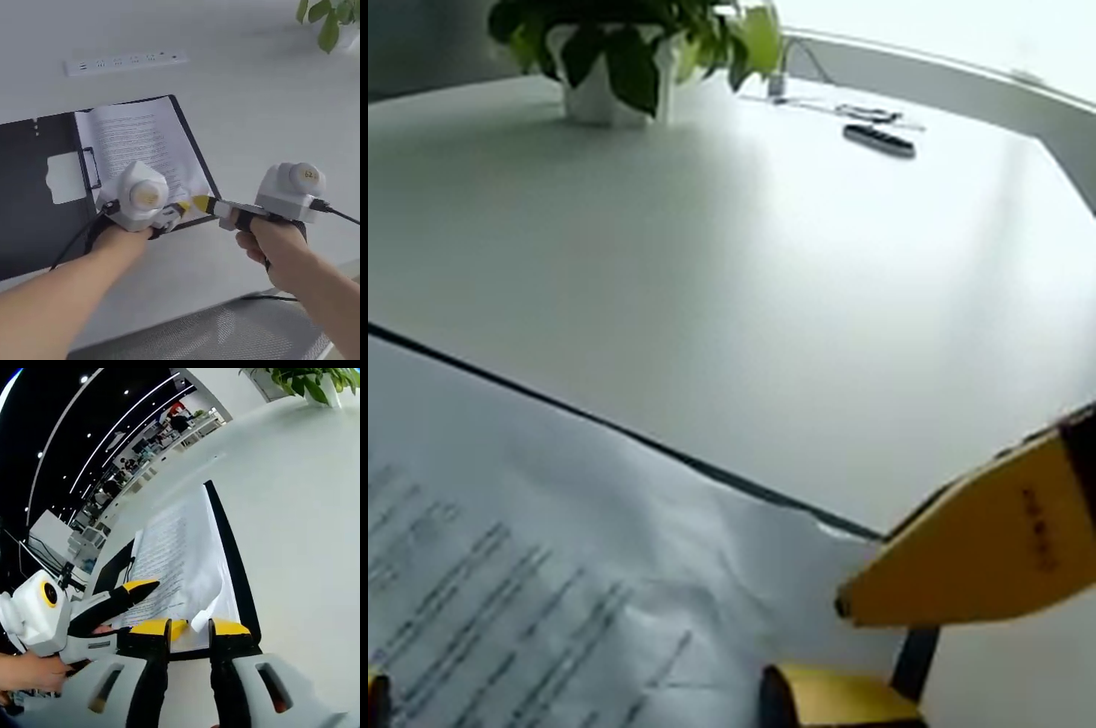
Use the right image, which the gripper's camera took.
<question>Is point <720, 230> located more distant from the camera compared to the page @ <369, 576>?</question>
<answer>Yes.</answer>
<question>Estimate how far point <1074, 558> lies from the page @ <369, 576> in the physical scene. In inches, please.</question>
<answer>6.0 in.</answer>
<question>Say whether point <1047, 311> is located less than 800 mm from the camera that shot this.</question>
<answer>Yes.</answer>
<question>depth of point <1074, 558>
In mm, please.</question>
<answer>84 mm.</answer>
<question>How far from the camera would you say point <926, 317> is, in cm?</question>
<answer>31.9 cm.</answer>
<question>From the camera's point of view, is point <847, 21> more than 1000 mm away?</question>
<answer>Yes.</answer>
